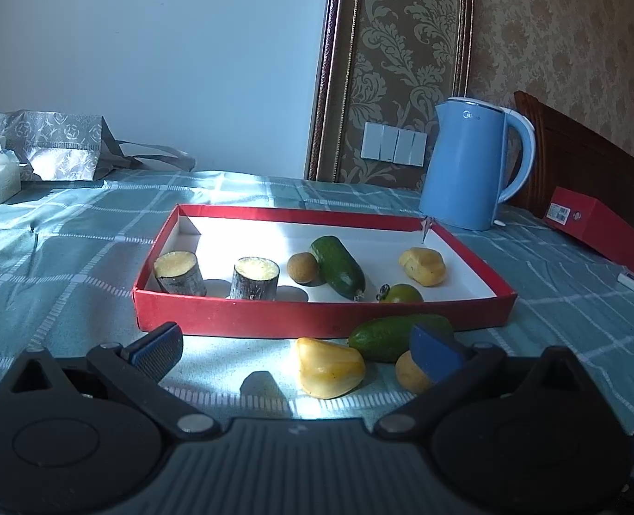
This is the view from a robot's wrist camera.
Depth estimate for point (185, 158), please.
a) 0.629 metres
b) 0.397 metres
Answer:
a) 0.629 metres
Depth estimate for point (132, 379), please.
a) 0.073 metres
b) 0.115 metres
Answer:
a) 0.073 metres
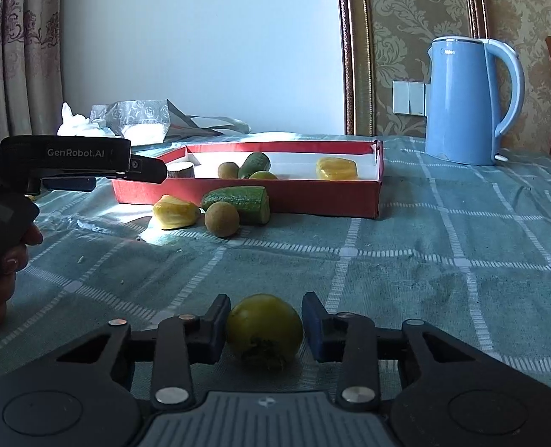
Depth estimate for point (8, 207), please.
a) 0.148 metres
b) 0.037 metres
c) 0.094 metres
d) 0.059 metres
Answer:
a) 0.148 metres
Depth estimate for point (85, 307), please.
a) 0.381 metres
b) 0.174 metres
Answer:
b) 0.174 metres
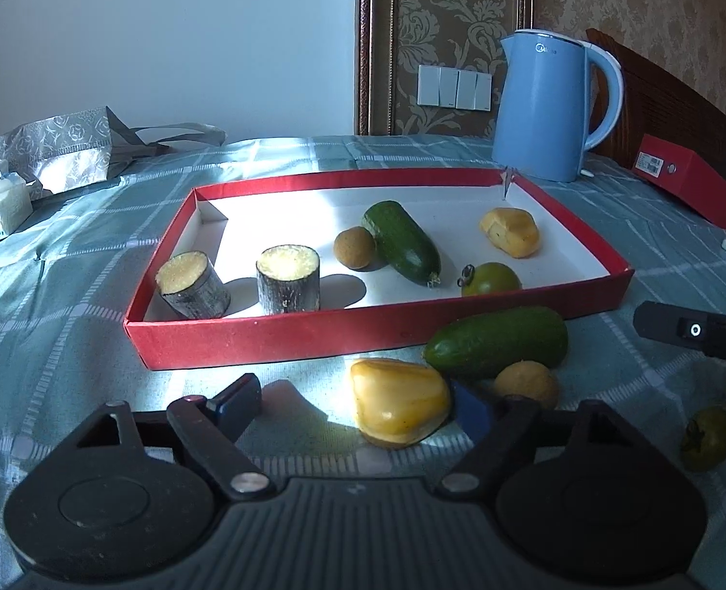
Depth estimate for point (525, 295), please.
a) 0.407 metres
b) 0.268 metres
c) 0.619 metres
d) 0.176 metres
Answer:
d) 0.176 metres
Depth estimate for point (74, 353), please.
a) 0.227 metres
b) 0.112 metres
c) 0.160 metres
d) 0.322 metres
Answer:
c) 0.160 metres
